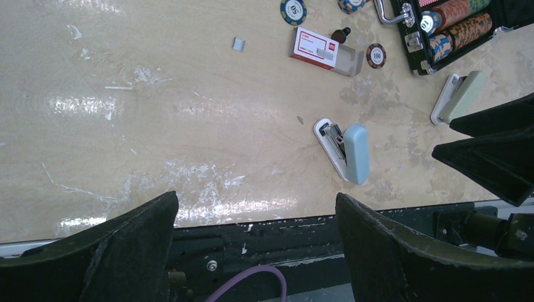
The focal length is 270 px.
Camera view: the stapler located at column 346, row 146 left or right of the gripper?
right

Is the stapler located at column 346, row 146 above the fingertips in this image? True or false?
true

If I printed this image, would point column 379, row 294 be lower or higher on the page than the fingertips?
lower

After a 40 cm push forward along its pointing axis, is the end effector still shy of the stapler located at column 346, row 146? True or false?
false

